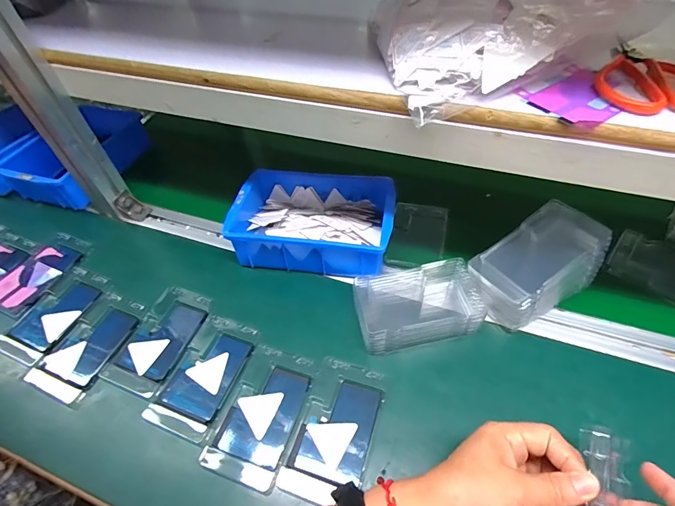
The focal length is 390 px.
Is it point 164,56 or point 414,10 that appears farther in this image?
point 164,56

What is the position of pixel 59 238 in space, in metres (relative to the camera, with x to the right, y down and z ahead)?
(-0.377, -0.020, 0.525)

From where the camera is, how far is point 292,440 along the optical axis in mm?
365

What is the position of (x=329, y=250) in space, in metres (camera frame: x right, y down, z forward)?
(-0.010, -0.003, 0.448)

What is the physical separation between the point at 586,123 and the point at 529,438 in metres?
0.236

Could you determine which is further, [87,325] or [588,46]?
[87,325]

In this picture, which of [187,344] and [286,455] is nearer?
[286,455]

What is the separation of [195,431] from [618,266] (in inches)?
19.96

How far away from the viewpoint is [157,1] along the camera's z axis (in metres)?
0.608

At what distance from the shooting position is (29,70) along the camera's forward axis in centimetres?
41.0

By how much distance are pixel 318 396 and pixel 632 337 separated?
13.53 inches

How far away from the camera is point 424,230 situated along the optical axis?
1.725 ft

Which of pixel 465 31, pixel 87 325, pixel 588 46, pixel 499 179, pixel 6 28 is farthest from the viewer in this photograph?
pixel 499 179

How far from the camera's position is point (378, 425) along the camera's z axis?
1.204 feet

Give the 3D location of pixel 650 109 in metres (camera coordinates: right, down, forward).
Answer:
(0.230, -0.105, 0.284)

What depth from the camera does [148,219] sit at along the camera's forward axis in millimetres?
570

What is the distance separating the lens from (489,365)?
1.313ft

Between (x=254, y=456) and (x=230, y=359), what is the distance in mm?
101

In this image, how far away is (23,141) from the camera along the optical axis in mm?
585

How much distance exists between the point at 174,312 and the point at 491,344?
0.362 m

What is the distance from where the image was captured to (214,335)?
43.4 cm

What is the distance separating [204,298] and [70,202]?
0.959 ft

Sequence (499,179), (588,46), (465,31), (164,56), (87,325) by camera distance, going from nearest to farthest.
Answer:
(465,31), (588,46), (87,325), (164,56), (499,179)
